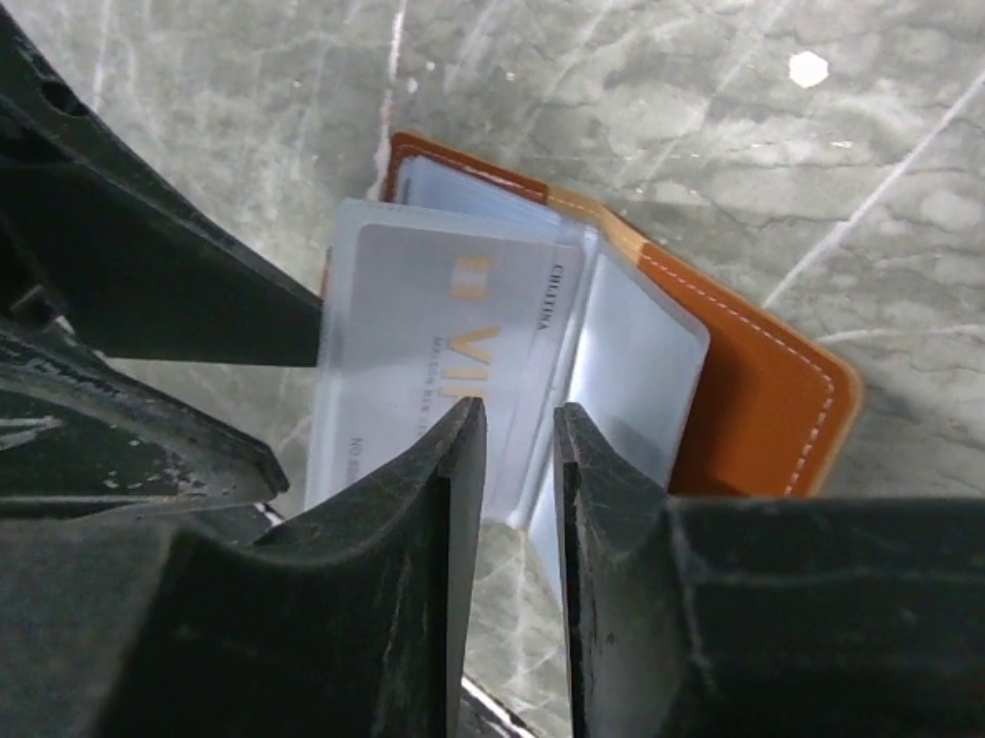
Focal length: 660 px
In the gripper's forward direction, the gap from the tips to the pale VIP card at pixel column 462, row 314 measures 0.022 m.
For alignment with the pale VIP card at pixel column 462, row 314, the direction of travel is left.
